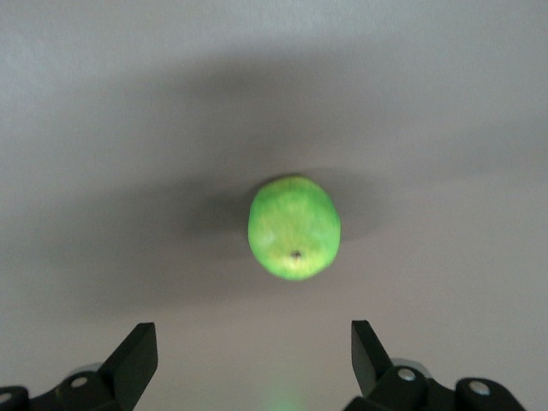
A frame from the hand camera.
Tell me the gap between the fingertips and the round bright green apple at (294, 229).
~9.8 centimeters
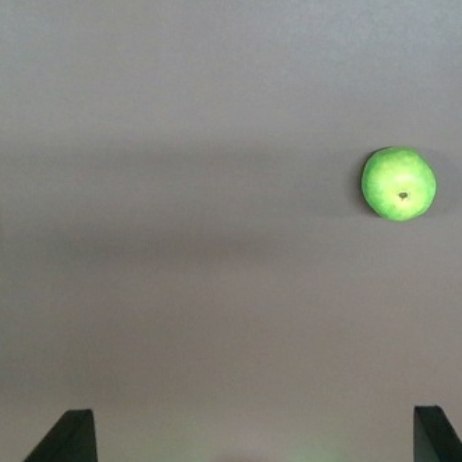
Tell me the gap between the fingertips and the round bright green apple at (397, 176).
~42.4 centimeters
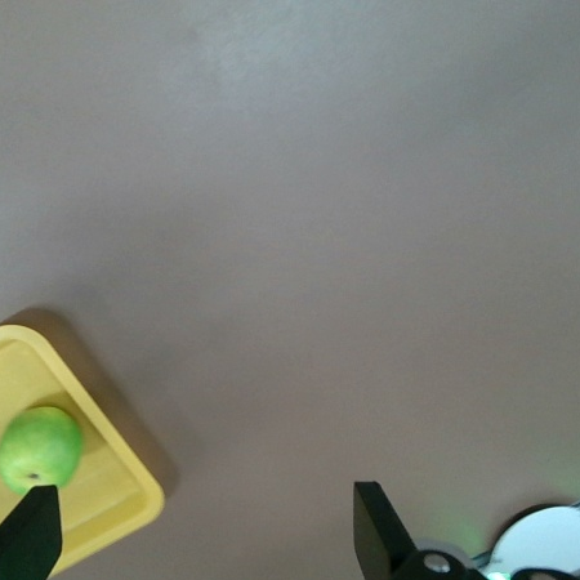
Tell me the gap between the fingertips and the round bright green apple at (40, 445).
~34.4 centimeters
